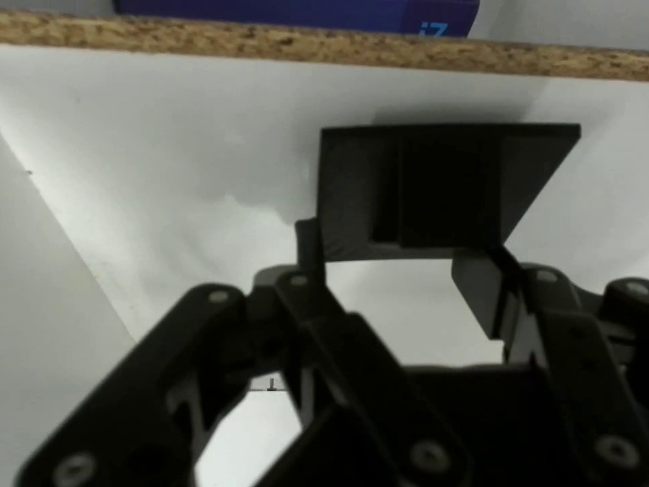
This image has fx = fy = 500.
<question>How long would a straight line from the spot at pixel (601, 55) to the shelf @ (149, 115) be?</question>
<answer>About 12.7 centimetres</answer>
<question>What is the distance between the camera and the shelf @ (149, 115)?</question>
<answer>About 13.7 centimetres</answer>
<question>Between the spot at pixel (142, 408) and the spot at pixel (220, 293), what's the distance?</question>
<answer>About 3.9 centimetres</answer>
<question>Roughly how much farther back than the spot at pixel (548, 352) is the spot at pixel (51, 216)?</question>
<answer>About 7.4 centimetres</answer>
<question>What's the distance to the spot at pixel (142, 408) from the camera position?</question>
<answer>About 8.2 centimetres</answer>
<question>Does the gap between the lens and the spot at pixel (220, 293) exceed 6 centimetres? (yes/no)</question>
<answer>Yes</answer>
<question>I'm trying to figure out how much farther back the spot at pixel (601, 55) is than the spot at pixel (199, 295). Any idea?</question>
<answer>About 2.4 centimetres</answer>
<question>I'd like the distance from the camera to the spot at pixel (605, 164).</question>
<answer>About 16.8 centimetres</answer>
